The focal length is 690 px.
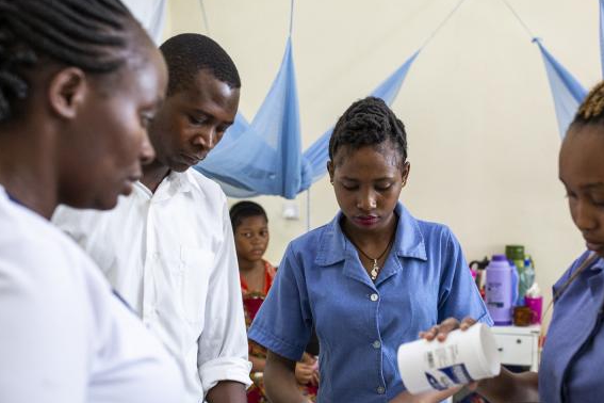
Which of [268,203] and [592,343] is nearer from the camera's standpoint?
[592,343]

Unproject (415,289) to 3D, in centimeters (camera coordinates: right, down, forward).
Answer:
(25, 20, 153)

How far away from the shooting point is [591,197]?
1020mm

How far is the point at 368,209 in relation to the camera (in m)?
1.56

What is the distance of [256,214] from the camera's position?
3.90m

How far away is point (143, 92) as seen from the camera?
0.78 meters

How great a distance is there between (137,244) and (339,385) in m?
0.54

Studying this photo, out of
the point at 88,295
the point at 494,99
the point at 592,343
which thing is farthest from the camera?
the point at 494,99

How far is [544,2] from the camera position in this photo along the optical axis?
4.04 meters

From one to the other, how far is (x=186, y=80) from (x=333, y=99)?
10.2 ft

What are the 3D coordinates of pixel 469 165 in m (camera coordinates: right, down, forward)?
(1.02, -0.22, 4.18)

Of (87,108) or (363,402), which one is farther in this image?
(363,402)

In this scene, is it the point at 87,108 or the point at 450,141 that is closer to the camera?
the point at 87,108

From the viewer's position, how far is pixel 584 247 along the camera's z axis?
385 cm

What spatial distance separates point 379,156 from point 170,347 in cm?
62

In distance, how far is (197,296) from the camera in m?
1.42

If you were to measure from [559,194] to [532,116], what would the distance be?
487 millimetres

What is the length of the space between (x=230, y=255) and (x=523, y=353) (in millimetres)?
2365

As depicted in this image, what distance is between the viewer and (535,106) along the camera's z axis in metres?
4.05

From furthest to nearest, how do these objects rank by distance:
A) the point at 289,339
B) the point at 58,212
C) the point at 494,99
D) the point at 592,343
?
1. the point at 494,99
2. the point at 289,339
3. the point at 58,212
4. the point at 592,343

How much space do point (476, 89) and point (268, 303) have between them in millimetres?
2905

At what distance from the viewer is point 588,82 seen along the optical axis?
3969 millimetres

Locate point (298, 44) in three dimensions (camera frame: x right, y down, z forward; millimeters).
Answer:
(-18, -1008, 4496)
